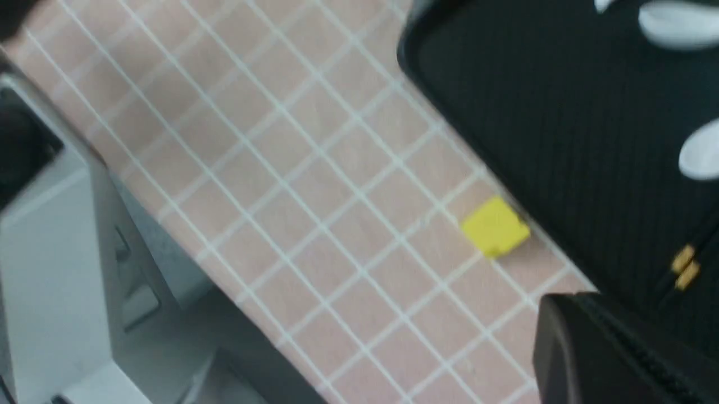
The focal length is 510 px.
How wide must the gripper open to fit around the yellow cube at x=494, y=227? Tell me briefly. Maybe 0.04 m.
Please give distance of the yellow cube at x=494, y=227 from the grey stand at x=50, y=235. Tell me briefly. About 0.38 m, straight-line.
